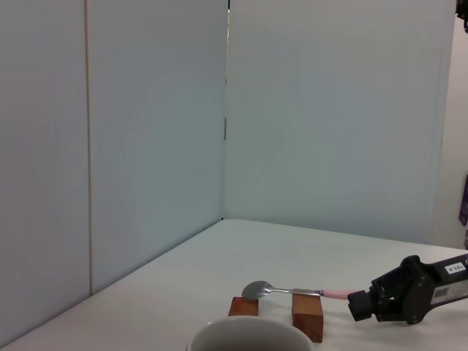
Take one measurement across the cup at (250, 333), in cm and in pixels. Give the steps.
True size ≈ 6.9 cm
Edge pixels: (197, 333), (303, 333)
Apparent size = 303 − 197 = 106 px
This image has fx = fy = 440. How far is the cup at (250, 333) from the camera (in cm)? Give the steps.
Depth = focal length × true size / apparent size = 440 × 6.9 / 106 = 28.6 cm
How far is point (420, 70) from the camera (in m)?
0.769
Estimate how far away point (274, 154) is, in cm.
86.7
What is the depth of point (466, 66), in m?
2.213
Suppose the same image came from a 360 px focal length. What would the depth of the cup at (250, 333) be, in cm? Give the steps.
Depth = focal length × true size / apparent size = 360 × 6.9 / 106 = 23.4 cm
